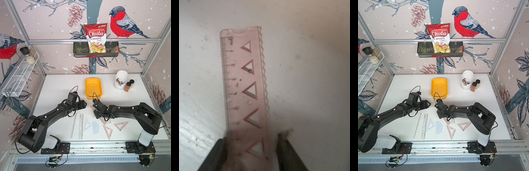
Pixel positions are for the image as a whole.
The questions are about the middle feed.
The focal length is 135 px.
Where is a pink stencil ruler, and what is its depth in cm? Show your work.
Pixel: (243, 78)
Edge pixels: (225, 109), (267, 108)
Apparent size = √((267 − 225)² + (109 − 108)²) = 42 px
Physical size ≈ 2.9 cm
Distance from the camera = focal length × physical size / apparent size = 135 × 2.9 / 42 = 9.3 cm
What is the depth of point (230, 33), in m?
0.095
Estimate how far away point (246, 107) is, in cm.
9.2
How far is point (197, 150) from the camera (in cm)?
9.1
